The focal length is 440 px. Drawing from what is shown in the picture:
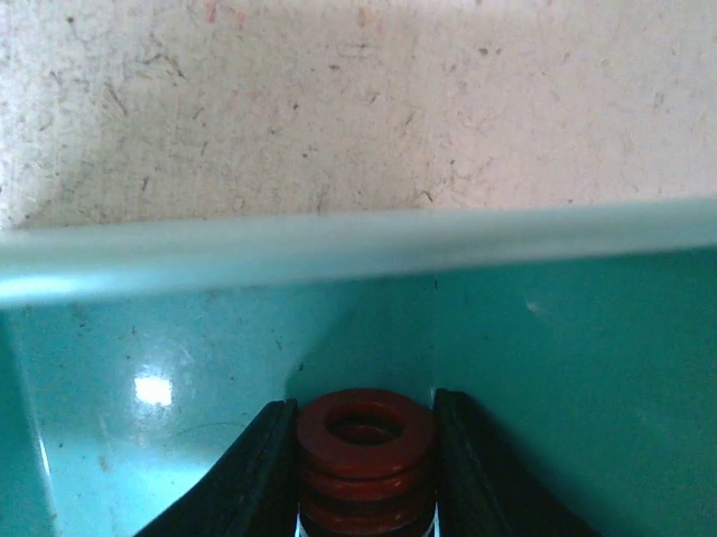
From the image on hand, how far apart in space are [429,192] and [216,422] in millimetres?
71

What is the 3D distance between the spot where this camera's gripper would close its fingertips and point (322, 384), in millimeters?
12

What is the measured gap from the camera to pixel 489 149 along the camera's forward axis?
0.098 m

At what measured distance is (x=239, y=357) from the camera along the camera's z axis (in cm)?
9.6

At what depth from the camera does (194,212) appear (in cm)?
8.8

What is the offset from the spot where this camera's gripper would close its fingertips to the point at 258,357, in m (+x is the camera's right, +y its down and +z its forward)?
(-0.023, -0.013, 0.001)

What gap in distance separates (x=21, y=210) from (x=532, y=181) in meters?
0.107

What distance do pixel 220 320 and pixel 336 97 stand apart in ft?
0.173

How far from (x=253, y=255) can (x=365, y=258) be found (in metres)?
0.024

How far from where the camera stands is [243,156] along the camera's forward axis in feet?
0.288

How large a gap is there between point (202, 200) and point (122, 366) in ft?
0.128

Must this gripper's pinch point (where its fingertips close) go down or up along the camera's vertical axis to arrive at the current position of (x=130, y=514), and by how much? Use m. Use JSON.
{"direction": "down", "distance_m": 0.024}

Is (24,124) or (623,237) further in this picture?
(623,237)

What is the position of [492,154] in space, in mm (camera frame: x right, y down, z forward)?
(31, -25, 98)

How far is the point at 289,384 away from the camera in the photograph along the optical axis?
0.100 m

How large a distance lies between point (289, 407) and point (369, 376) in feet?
0.080

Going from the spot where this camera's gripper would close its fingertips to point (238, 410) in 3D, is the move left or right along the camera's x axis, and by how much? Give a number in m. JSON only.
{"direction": "left", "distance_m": 0.028}

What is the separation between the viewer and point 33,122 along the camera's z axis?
79 millimetres

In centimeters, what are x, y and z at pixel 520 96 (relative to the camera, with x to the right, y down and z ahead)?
(3.7, -3.8, 9.7)

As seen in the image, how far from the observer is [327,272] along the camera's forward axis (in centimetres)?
9.6

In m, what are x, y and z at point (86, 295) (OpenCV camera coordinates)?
(-0.054, 0.006, 0.087)

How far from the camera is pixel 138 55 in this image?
80mm

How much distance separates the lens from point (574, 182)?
104 mm
